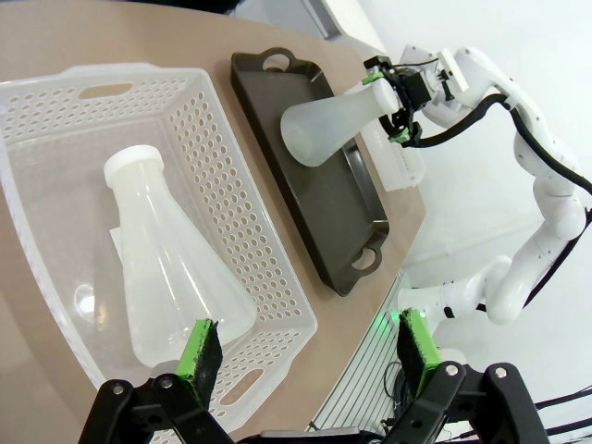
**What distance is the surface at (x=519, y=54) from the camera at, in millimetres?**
It's about 1236 millimetres away.

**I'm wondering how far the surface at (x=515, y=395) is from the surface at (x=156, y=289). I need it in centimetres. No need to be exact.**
roughly 22 centimetres

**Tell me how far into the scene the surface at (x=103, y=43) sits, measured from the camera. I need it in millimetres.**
Around 284 millimetres.

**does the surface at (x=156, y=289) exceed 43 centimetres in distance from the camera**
no

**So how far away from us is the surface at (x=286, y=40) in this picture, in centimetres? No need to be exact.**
Around 62 centimetres.

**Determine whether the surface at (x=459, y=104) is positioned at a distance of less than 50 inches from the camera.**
yes

